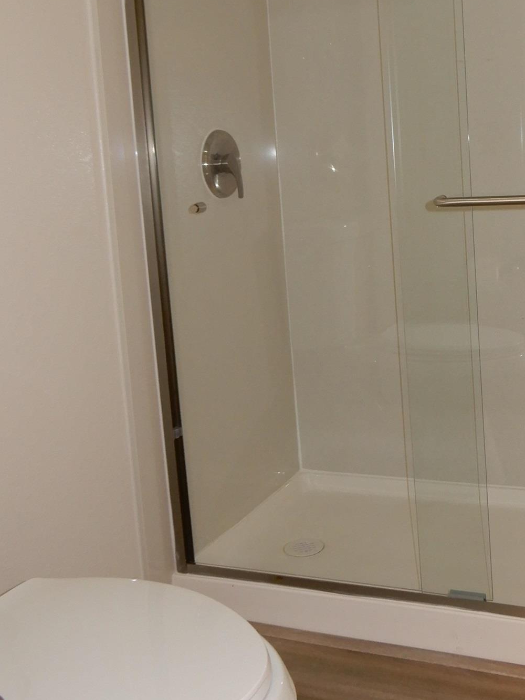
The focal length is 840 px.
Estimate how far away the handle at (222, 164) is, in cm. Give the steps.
Edge pixels: (217, 129), (224, 199)
True size ≈ 18.7 cm
Size in the image = √((224 - 217)² + (199 - 129)²) = 70 px
Depth = focal length · true size / size in the image = 840 · 18.7 / 70 = 224.4 cm
